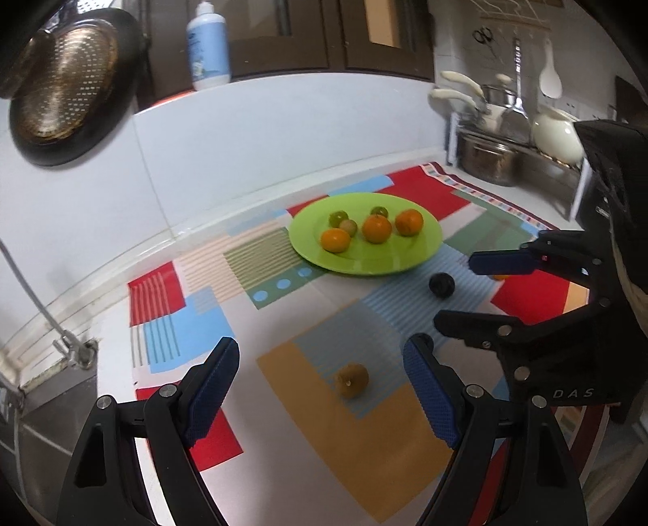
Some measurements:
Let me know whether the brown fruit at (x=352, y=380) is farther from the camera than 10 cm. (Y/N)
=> Y
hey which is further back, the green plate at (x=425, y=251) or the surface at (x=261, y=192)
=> the surface at (x=261, y=192)
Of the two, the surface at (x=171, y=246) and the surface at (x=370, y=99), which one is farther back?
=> the surface at (x=370, y=99)
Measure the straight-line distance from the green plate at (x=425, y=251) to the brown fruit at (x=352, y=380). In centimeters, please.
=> roughly 19.2 cm
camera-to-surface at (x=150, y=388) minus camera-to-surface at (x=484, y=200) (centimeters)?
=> roughly -24.8 cm
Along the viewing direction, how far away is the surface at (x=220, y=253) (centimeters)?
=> roughly 34.4 cm
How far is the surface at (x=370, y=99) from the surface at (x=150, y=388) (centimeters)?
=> roughly 56.3 cm
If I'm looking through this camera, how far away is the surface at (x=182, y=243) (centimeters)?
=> roughly 33.1 cm
